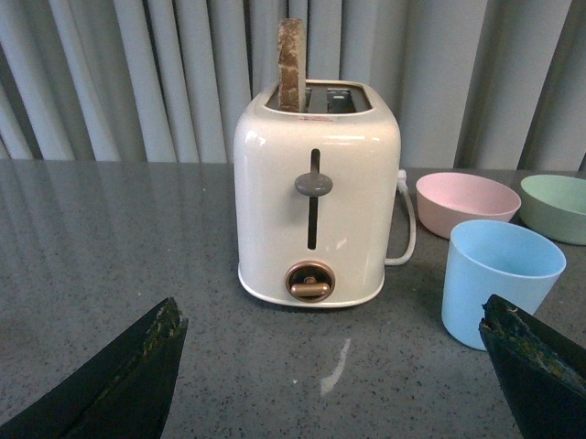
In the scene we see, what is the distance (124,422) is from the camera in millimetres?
72

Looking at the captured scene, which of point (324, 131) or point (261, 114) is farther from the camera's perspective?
point (261, 114)

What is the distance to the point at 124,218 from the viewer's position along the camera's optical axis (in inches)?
18.26

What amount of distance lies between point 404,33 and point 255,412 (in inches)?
21.81

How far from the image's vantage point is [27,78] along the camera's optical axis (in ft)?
1.893

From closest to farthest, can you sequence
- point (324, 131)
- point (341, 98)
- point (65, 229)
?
point (324, 131) → point (341, 98) → point (65, 229)

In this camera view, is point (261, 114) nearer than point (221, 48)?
Yes

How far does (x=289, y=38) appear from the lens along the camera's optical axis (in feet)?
0.962

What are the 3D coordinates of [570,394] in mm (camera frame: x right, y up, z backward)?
(54, -33, -71)

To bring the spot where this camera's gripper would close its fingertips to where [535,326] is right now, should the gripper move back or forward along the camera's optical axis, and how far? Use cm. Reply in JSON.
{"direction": "back", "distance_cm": 1.9}

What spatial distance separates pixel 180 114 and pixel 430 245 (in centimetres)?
43.5

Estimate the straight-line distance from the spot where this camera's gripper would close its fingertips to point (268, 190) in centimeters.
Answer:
16.4

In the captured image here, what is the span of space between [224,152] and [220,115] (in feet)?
0.206

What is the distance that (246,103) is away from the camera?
58.5cm

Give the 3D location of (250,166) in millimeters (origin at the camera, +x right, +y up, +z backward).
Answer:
(-30, 41, -256)

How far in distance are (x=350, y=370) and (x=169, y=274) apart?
0.199 m

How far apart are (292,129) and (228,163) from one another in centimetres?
42.6

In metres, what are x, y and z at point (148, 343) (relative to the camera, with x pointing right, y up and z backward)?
(-0.031, -0.026, -0.079)

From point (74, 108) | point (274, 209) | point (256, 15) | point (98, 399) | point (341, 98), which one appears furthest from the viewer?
point (74, 108)

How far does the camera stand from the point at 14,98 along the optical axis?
0.609m

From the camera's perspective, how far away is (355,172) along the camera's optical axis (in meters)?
0.247

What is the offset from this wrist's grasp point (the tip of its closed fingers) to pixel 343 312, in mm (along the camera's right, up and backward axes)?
(36, -55, -217)

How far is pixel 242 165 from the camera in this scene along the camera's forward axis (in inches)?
10.33

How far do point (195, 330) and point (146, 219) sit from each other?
0.700 ft

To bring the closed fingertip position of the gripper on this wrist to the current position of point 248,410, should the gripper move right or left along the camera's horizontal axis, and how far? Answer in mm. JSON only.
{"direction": "left", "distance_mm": 38}

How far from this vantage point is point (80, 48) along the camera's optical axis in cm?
54.9

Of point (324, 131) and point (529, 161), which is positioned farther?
point (529, 161)
